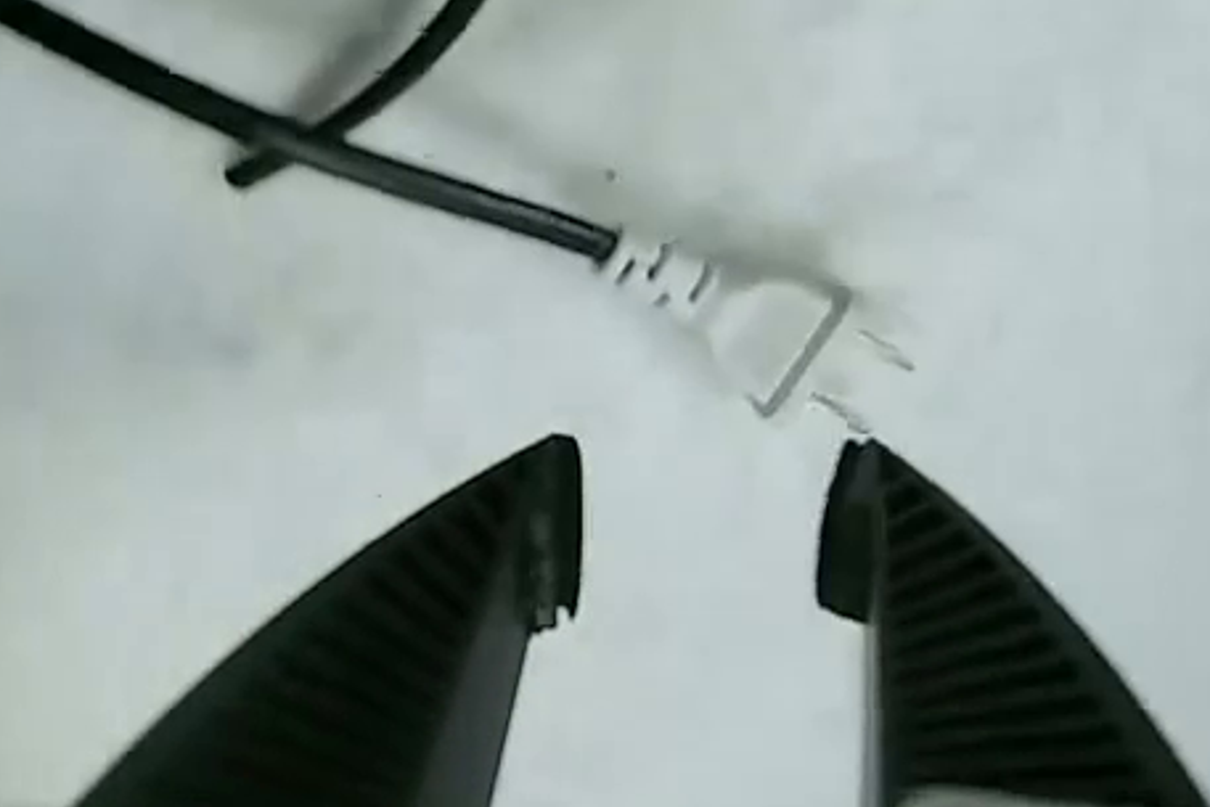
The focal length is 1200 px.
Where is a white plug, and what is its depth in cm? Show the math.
Pixel: (785, 334)
Edge pixels: (717, 365), (796, 276)
Apparent size = √((796 - 717)² + (365 - 276)²) = 119 px
Real size ≈ 1.9 cm
Distance = focal length × real size / apparent size = 1200 × 1.9 / 119 = 19.2 cm
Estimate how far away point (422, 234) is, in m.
0.17
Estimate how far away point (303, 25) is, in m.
0.16
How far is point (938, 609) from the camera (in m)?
0.10
